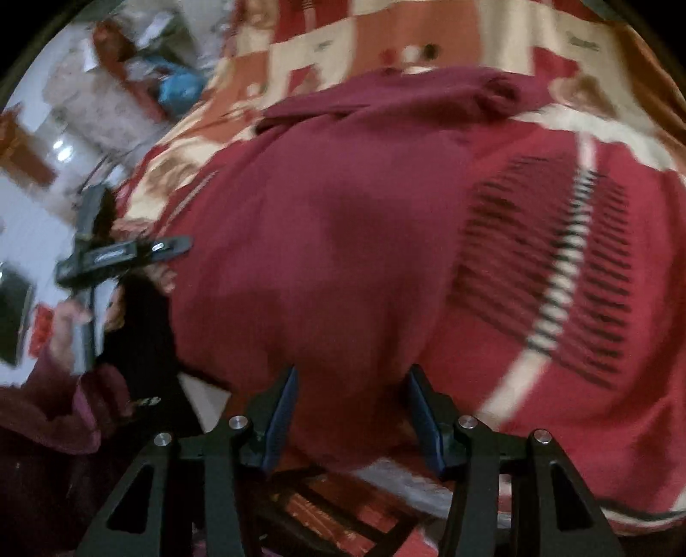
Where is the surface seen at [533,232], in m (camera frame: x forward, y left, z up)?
(0.116, -0.105, 0.038)

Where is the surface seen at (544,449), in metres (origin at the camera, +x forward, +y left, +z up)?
(0.056, -0.064, -0.048)

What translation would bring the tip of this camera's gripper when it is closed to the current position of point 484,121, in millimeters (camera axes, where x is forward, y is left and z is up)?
(35, -119, 189)

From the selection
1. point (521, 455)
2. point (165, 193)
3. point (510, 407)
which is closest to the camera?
point (521, 455)

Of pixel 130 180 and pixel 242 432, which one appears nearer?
pixel 242 432

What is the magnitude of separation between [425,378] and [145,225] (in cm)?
63.4

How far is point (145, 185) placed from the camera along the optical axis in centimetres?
47.0

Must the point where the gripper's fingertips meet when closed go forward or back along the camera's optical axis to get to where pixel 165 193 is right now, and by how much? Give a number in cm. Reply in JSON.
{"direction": "forward", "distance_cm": 35.6}

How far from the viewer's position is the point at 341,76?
1.196 ft

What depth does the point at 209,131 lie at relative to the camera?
51.9cm

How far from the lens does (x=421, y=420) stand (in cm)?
9.1

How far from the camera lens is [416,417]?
0.323ft

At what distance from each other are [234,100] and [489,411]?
2.706ft

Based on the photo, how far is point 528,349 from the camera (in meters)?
0.103

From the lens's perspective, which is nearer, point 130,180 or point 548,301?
point 548,301

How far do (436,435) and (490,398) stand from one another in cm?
4.7

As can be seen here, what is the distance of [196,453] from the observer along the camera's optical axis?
0.216 feet

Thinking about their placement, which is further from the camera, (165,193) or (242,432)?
(165,193)

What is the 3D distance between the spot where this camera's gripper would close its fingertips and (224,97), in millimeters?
792

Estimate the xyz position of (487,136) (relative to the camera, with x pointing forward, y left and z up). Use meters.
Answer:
(0.157, -0.113, 0.129)

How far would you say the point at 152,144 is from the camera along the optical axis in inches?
40.22

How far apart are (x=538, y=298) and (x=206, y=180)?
0.485m

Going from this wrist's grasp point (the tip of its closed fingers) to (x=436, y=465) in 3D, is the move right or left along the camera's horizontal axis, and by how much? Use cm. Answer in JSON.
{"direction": "right", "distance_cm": 2.9}

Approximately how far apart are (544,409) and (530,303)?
53 mm

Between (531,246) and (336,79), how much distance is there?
1.566ft

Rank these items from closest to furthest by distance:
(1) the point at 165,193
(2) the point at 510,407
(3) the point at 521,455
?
(3) the point at 521,455
(2) the point at 510,407
(1) the point at 165,193

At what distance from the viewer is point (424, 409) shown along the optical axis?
90 mm
